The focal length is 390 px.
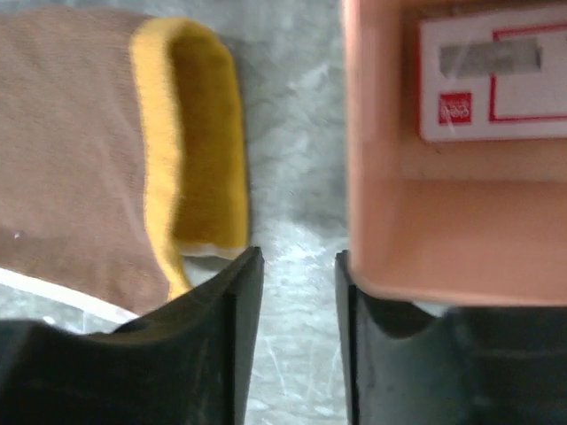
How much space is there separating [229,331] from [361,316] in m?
0.036

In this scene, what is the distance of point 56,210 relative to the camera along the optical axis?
20.0cm

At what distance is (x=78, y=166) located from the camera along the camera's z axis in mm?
186

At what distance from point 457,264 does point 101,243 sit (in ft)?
0.550

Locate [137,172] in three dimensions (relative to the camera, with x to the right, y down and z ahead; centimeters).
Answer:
(-6.3, -1.7, 17.1)

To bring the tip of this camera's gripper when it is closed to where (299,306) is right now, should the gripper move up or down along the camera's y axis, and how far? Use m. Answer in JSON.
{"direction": "down", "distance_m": 0.027}

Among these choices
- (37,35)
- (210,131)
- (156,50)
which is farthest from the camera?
(37,35)

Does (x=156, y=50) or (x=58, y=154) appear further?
(x=58, y=154)

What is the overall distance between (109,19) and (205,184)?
83mm

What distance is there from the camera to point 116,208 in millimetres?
183

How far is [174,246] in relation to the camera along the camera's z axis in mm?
140

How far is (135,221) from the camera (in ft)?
0.590

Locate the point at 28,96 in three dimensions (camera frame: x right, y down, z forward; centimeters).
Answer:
(-11.6, -5.3, 18.4)

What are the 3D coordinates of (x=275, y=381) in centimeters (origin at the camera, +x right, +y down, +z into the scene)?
(-0.4, 8.8, 20.1)

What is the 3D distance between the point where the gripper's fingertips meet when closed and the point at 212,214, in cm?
4.2

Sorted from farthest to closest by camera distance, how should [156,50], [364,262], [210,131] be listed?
[210,131] → [156,50] → [364,262]

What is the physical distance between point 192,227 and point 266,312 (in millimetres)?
58

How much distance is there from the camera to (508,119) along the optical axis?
0.113 m

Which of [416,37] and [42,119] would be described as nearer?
[416,37]

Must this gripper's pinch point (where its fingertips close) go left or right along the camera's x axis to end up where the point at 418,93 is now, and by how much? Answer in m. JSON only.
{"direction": "right", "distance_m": 0.037}

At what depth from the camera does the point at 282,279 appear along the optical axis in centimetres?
18.0

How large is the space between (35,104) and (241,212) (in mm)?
108

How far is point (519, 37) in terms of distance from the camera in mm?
106

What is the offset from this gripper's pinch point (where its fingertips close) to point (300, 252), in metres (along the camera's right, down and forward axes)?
(0.002, 0.000, 0.024)

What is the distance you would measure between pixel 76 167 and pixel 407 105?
15.1 centimetres

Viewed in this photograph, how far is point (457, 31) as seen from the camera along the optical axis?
0.111m

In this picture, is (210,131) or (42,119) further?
(42,119)
